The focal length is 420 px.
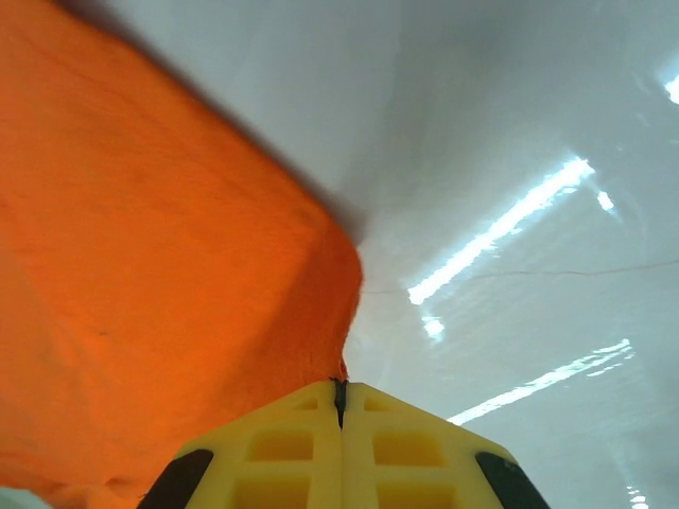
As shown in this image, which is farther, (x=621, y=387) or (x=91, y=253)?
(x=91, y=253)

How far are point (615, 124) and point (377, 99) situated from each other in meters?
0.047

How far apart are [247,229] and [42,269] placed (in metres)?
0.110

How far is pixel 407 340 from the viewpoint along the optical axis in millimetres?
137

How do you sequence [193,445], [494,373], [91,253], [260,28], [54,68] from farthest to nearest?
[91,253] → [494,373] → [54,68] → [260,28] → [193,445]

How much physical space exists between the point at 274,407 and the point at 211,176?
0.068 meters

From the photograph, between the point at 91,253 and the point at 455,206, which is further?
the point at 91,253

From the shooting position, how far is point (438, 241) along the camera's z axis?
10.9cm

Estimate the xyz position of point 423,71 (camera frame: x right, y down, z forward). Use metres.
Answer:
(0.017, -0.037, 0.084)

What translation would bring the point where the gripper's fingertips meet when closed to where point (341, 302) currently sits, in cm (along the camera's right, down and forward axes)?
(0.0, -1.9, 3.5)

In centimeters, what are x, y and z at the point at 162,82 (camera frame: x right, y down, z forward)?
(-4.3, -4.3, 10.3)

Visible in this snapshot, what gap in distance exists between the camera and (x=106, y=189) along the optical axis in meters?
0.133

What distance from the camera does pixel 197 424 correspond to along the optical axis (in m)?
0.220

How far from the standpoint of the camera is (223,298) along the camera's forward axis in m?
0.149

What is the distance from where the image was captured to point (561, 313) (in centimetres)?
11.2

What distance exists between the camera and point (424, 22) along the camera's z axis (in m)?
0.078

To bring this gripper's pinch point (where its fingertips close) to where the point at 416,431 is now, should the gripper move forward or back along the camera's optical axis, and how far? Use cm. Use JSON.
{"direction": "back", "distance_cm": 2.4}

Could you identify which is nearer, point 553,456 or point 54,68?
point 54,68

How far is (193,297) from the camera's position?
0.154 meters

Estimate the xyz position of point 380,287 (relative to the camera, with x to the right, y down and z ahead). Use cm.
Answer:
(1.3, 1.0, 12.5)

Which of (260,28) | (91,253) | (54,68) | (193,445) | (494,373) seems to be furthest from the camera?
(91,253)

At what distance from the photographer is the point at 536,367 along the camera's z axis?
127 mm

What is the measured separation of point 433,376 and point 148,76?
0.125 m

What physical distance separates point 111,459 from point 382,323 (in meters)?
0.272

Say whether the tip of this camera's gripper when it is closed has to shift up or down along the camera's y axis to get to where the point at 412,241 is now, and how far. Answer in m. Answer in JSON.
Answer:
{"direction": "up", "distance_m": 0.037}

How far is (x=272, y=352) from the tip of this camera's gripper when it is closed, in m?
0.069
